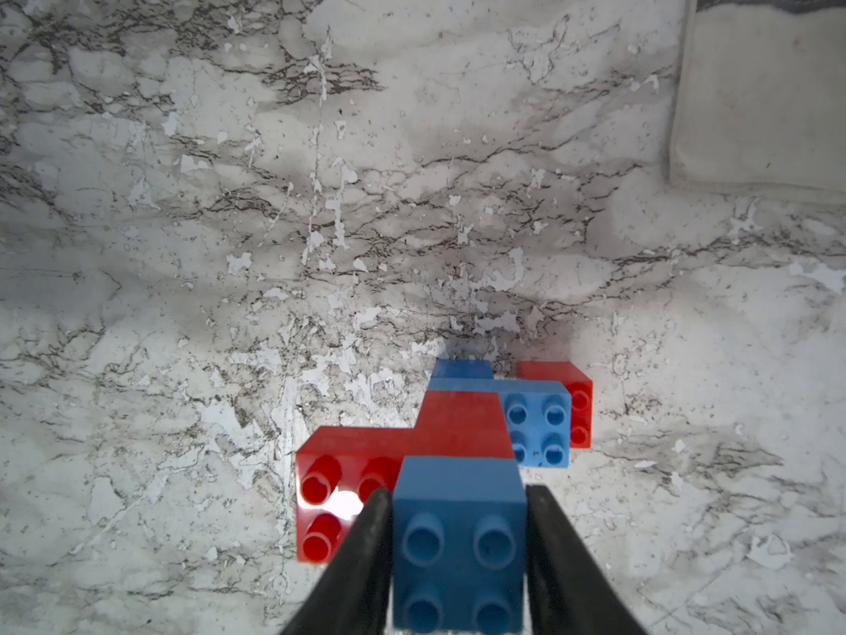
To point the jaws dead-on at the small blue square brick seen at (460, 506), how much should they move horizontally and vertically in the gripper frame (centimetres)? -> right 0.2, up 1.3
